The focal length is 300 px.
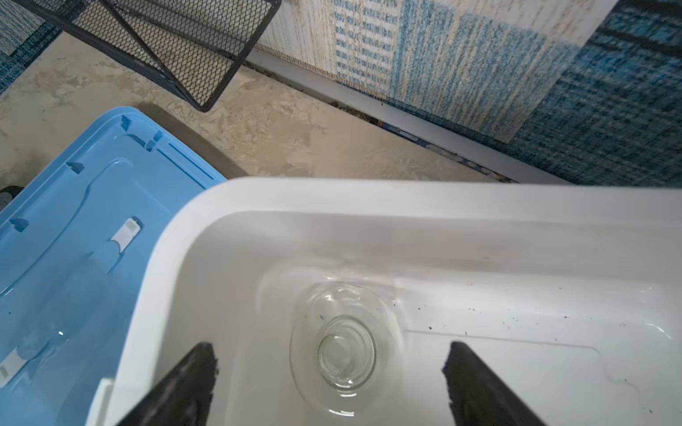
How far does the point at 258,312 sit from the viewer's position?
16.4 centimetres

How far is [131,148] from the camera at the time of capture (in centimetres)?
32.0

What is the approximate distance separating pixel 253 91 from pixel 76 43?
28.2 centimetres

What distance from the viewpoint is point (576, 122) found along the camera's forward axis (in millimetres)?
247

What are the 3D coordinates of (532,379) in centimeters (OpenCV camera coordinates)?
(14.1, 11.4, 23.4)

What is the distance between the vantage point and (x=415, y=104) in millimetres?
319

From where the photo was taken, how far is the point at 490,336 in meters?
0.243

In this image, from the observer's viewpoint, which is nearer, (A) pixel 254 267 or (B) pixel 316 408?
(A) pixel 254 267

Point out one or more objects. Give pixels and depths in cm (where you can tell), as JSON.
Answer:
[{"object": "white bin", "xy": [371, 198], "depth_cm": 10.4}, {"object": "clear glass flask", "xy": [347, 351]}]

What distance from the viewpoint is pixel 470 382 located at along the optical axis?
0.274 ft

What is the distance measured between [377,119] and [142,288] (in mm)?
271

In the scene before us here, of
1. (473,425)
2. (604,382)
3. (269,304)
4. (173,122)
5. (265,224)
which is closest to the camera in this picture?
(473,425)

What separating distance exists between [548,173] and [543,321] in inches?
5.46

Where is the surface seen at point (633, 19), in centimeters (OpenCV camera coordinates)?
(17.1, -10.7, 17.5)

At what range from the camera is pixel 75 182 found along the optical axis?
31.2 cm

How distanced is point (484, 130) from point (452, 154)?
0.129 feet

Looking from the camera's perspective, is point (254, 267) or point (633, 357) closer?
point (254, 267)

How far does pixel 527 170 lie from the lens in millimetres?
298
